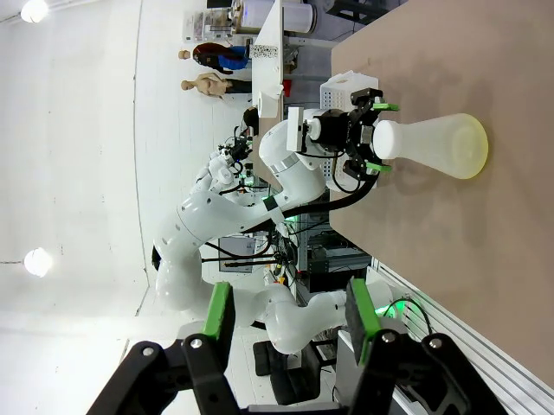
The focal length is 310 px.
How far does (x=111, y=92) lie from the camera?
370.0 cm

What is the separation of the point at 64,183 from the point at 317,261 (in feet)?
12.592

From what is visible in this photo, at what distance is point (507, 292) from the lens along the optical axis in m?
0.358

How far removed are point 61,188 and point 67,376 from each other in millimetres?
2643

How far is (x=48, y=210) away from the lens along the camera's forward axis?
12.410 feet

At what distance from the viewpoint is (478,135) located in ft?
1.301

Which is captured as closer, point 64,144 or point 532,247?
point 532,247

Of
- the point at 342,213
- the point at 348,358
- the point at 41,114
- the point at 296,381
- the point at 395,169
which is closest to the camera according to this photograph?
the point at 395,169

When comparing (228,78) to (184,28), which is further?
(228,78)

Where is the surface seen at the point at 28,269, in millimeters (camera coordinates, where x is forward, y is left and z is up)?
(3823, 4000, -902)

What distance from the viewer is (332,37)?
102.94 inches

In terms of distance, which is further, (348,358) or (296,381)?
(296,381)

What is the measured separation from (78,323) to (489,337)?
4.272 metres

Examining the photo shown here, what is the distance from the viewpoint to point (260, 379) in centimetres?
278.1

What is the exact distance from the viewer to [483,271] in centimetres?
41.0

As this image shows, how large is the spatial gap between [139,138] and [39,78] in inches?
77.33

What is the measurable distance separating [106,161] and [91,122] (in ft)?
1.990

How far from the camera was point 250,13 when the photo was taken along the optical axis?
2955mm

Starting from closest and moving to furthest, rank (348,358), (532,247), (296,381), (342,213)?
(532,247) → (342,213) → (348,358) → (296,381)

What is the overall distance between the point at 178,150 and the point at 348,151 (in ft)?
13.065

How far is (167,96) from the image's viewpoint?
3.929m

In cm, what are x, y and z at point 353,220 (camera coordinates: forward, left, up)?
(85.9, -20.9, -2.2)

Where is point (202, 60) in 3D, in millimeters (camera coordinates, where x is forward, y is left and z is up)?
(3518, 952, 1902)
